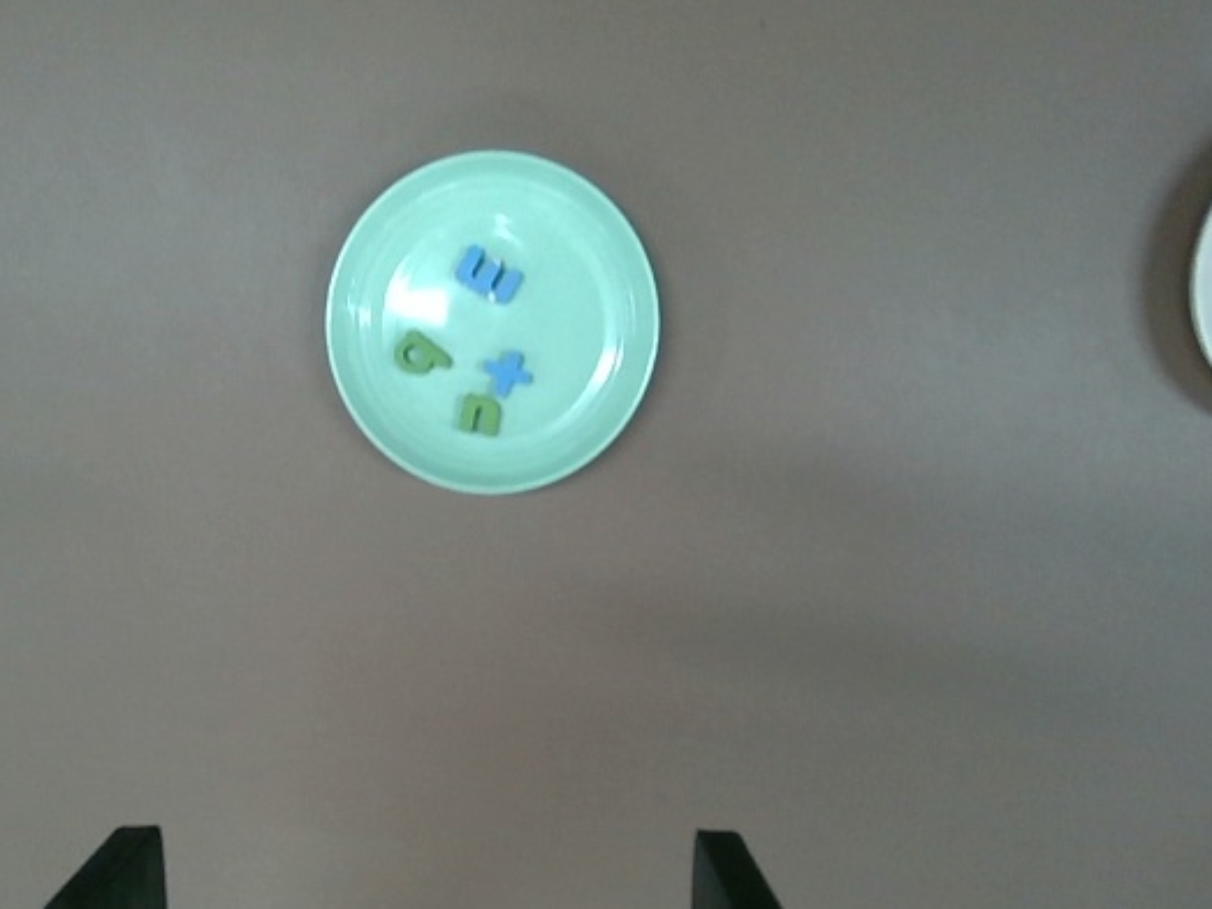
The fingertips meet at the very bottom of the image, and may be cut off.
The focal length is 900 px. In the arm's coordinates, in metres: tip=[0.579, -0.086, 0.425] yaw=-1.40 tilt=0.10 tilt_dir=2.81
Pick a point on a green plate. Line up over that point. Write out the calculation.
Green plate: pixel (638, 323)
Spot straight below the gripper: (499, 523)
Error right in the image ≈ 0.086 m
Error up in the image ≈ 0.124 m
Image right, in the arm's axes = (cos(yaw), sin(yaw)) = (cos(-1.40), sin(-1.40)) = (0.170, -0.985)
Image up, in the arm's axes = (-sin(yaw), cos(yaw)) = (0.985, 0.170)
Move = error right · image right + error up · image up = 0.086 · (0.170, -0.985) + 0.124 · (0.985, 0.170) = (0.137, -0.064) m
Target = tip + move = (0.579, -0.086) + (0.137, -0.064) = (0.716, -0.150) m
Length of the move = √(0.137² + (-0.064)²) = 0.151 m
Lined up already (within 0.02 m)? 0.151 ≥ 0.02, so no
